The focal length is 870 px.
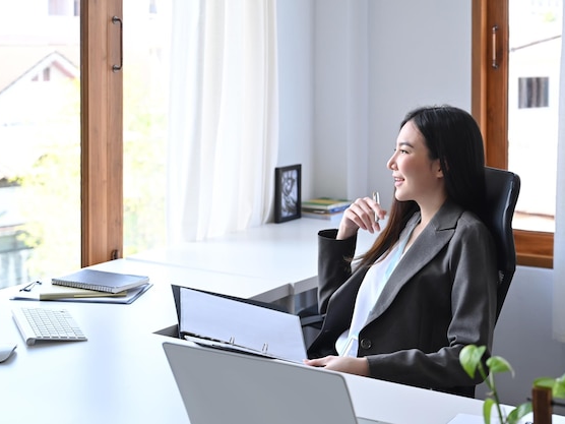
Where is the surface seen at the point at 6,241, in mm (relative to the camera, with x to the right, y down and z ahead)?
(-878, 94, 2780)

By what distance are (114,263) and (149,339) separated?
0.84 meters

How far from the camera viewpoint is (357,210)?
7.82 feet

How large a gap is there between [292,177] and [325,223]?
0.81 feet

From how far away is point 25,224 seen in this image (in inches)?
112

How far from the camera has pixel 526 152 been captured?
11.6 ft

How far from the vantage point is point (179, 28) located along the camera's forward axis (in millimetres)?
3070

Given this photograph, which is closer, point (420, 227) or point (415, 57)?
point (420, 227)

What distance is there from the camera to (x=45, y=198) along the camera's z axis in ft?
9.44

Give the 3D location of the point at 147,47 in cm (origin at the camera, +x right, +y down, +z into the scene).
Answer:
(-48, -59, 314)

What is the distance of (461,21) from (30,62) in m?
1.76

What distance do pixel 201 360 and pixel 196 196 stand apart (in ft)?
6.54

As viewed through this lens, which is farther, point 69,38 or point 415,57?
point 415,57

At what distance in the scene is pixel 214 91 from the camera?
10.5 ft

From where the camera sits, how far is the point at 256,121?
3463mm

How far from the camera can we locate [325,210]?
3739mm

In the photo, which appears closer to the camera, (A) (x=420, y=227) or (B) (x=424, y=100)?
(A) (x=420, y=227)

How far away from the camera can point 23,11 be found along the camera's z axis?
2736 mm

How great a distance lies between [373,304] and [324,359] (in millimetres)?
340

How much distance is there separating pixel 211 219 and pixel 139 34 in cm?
73

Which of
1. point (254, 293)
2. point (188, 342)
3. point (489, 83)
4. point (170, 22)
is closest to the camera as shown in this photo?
point (188, 342)

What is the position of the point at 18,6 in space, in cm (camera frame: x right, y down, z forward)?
(-82, -64, 272)

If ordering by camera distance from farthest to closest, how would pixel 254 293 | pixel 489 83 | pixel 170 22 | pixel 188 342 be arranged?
pixel 489 83, pixel 170 22, pixel 254 293, pixel 188 342
